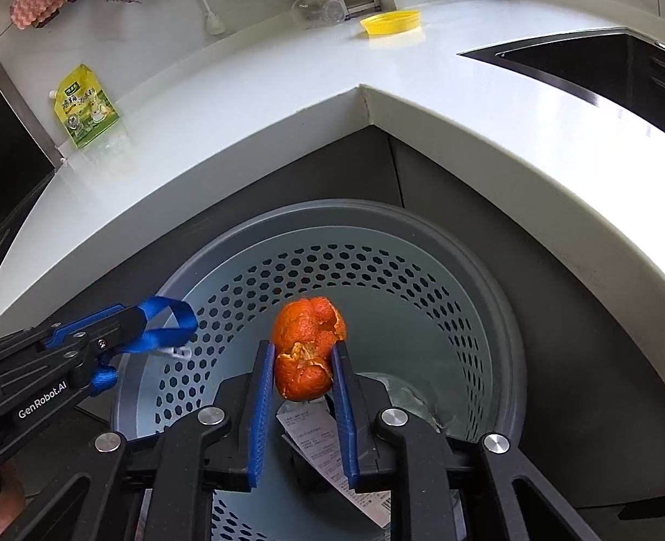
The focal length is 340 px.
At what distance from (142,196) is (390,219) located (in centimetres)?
18.1

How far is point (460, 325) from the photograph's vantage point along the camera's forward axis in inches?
8.58

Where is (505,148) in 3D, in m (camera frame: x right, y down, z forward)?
(0.081, -0.056, 0.133)

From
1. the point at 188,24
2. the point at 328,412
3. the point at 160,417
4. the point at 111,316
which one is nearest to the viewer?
the point at 111,316

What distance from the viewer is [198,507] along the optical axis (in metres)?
0.048

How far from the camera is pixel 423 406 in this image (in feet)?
1.108

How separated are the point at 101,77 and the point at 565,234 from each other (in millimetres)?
849

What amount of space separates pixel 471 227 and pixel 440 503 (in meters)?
0.206

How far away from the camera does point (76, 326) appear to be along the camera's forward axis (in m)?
0.145

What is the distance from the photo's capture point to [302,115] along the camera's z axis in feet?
0.744

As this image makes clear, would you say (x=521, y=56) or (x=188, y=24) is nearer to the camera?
(x=521, y=56)

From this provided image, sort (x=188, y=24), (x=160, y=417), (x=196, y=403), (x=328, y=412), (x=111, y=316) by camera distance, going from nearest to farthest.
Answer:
(x=111, y=316) < (x=160, y=417) < (x=196, y=403) < (x=328, y=412) < (x=188, y=24)

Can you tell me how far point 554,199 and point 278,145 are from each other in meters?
0.190

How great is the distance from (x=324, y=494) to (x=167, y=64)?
2.804ft

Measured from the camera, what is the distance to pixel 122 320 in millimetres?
155

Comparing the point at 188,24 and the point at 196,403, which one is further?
the point at 188,24

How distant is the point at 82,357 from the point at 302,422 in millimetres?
265

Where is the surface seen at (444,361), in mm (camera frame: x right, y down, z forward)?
(97, 77, 270)

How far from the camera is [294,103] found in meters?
0.235

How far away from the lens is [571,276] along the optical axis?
0.442 ft

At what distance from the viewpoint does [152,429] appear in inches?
7.99

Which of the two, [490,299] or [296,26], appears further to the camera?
[296,26]

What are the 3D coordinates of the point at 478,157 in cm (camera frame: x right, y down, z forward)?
(7.6, -5.8, 15.5)
